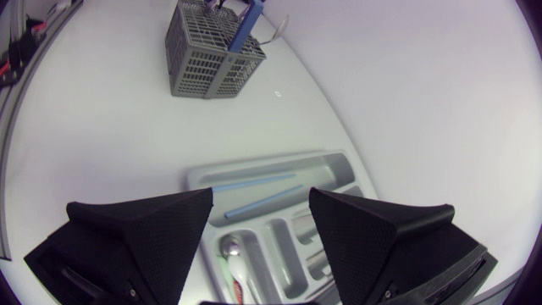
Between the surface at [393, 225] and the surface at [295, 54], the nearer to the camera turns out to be the surface at [393, 225].
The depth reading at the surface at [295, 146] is 43.0 centimetres.
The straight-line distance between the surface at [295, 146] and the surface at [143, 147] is 31.0 centimetres.
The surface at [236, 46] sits 26.8 centimetres from the camera.
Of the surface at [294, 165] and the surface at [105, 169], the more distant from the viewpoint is the surface at [294, 165].
